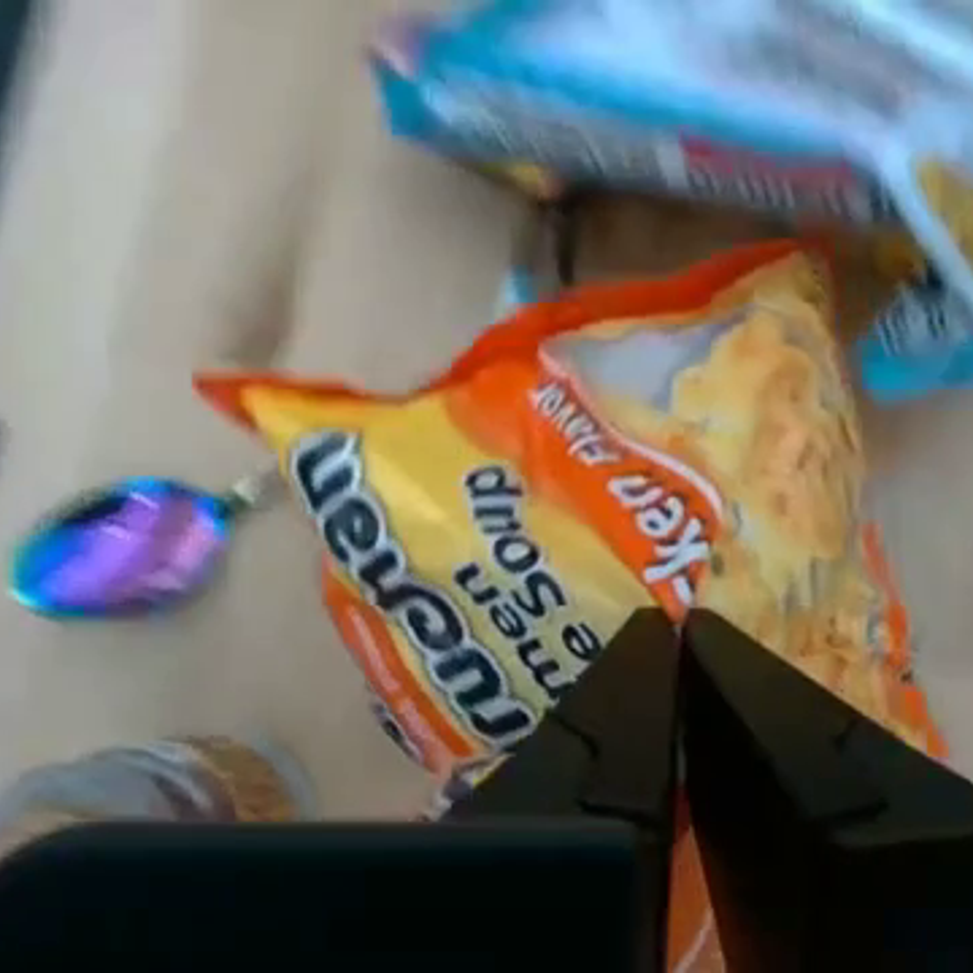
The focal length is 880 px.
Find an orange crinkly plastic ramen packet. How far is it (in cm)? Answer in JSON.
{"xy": [609, 585], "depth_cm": 11.9}
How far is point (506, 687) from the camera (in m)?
0.120
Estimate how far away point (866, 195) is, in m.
0.136
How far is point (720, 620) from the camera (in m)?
0.100
